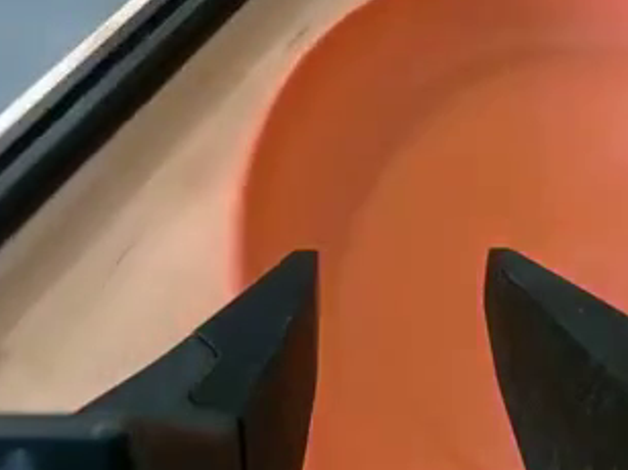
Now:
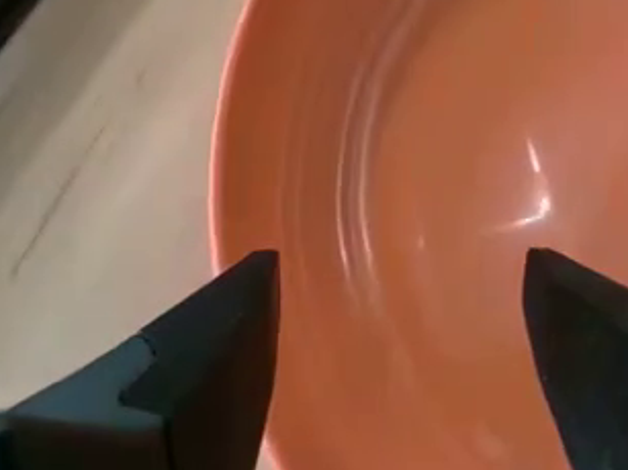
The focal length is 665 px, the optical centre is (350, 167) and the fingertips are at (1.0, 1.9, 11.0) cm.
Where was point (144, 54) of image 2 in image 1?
[190, 162]
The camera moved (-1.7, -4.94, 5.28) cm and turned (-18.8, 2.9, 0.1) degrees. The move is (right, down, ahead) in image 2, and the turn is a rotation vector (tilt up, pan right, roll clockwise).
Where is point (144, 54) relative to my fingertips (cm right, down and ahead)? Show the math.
Match in image 1: (190, 162)
Lens distortion: small
With the camera's turn undone = (190, 162) rotated by (18.8, -2.9, -0.1) degrees = (143, -66)
Shift in y = -66 − 54 = -120 px
Pixels from centre = -66 − 167 = -233 px
Depth = (focal length × move down − pixels from centre × move ahead) / shift = (665 × (-4.94) − (-233) × 5.28) / (-120) = (-3285.1 − (-1230.24)) / (-120) = -2054.86 / (-120) = 17.1 cm
Right of the camera = (x − centre x) × depth / focal length = (144 − 350) × 17.1 / 665 = -5.3 cm
Down from the camera = (y − centre y) × depth / focal length = (54 − 167) × 17.1 / 665 = -2.9 cm
Offset = (right, down, depth) − fingertips = (-5.3, -2.9, 17.1) − (1.0, 1.9, 11.0) = (-6.3, -4.8, 6.1) cm
Between the fingers? no
